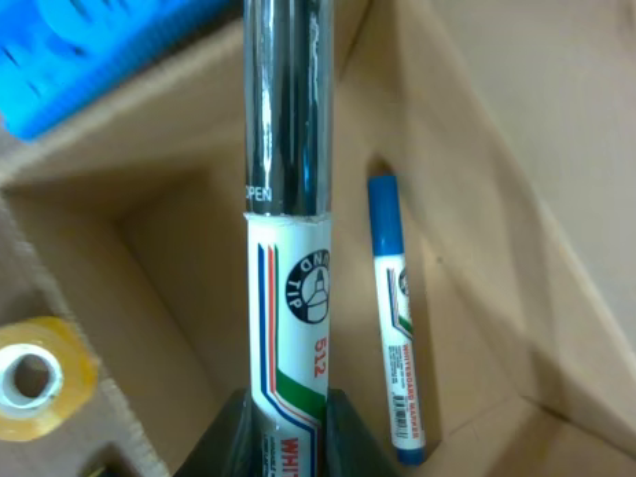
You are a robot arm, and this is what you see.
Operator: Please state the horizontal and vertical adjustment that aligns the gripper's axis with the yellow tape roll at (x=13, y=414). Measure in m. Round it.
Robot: 0.13 metres left; 0.08 metres down
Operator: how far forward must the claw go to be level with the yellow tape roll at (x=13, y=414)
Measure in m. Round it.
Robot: About 0.08 metres
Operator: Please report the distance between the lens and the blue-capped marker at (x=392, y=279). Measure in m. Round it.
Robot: About 0.21 metres
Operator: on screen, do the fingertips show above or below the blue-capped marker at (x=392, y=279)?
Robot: Below
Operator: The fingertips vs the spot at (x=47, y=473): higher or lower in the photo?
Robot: Higher
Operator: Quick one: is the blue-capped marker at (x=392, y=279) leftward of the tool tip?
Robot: No
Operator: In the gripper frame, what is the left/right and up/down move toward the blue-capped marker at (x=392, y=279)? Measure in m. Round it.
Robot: 0.05 metres right; 0.03 metres down
